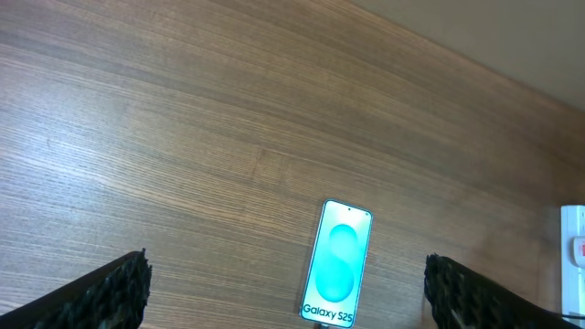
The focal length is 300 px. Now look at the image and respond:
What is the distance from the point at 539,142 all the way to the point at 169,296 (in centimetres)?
65.7

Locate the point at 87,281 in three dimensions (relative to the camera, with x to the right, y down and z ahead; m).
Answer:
(-0.050, 0.028, 0.071)

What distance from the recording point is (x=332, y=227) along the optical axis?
380 mm

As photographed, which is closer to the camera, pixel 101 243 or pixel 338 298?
pixel 101 243

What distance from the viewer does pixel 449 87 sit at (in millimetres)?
505

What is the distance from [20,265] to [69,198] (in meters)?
0.07

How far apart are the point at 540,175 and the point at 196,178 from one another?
0.58 meters

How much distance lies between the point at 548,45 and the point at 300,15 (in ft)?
1.34

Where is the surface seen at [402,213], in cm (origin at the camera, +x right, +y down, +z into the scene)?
(15.6, 6.9, 42.3)

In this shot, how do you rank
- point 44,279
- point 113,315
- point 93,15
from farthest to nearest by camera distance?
point 93,15 → point 44,279 → point 113,315

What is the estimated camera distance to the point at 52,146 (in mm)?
316

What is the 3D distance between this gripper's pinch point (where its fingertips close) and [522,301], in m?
0.06

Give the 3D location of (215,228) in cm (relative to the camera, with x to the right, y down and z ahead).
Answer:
(-9.1, 7.4, 34.5)

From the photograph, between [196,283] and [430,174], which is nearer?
[196,283]

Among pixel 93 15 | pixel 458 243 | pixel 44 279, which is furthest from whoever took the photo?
pixel 458 243

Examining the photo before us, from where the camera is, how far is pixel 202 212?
0.34 meters

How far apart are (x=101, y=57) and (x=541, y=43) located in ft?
2.14

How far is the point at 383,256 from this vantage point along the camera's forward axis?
1.308 ft

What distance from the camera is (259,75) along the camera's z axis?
40.6cm

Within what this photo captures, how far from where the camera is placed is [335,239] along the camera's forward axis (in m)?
0.38

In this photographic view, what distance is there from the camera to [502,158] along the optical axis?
1.654 feet

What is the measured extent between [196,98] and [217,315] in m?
0.26

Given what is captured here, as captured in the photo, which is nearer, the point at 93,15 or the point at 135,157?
the point at 135,157

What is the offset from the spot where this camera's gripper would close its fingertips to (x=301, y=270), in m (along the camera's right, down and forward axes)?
(0.010, 0.096, 0.268)

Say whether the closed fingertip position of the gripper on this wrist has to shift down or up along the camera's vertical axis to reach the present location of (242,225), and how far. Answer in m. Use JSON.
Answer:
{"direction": "down", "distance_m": 0.038}

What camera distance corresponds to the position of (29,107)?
318 mm

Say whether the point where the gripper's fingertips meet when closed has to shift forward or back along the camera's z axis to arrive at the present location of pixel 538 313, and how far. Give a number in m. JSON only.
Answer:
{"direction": "back", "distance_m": 0.035}
